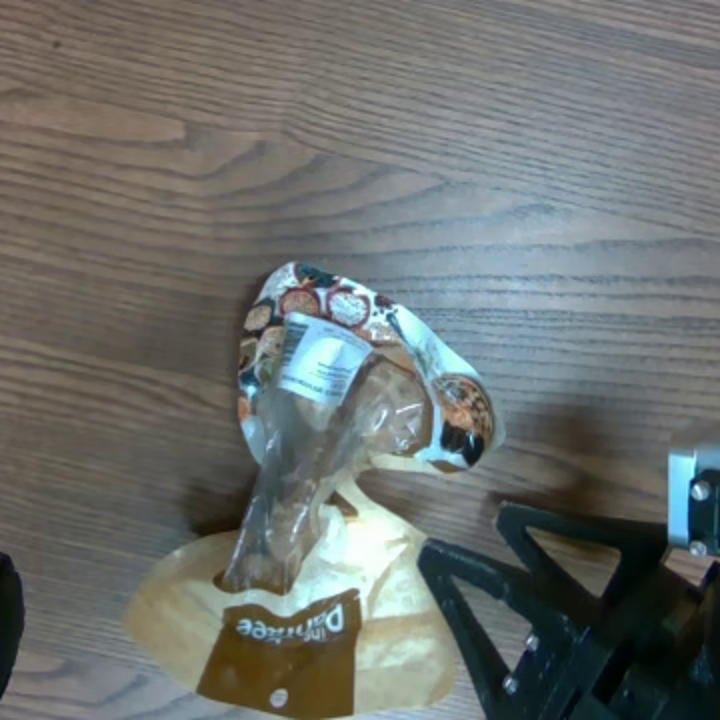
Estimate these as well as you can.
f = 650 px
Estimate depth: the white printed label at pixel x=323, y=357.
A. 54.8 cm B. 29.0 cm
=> B. 29.0 cm
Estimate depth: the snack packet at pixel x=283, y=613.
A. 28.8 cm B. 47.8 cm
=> A. 28.8 cm
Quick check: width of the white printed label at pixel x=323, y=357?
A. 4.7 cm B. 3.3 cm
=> B. 3.3 cm
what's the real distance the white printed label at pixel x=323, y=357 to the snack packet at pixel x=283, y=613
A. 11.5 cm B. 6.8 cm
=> A. 11.5 cm
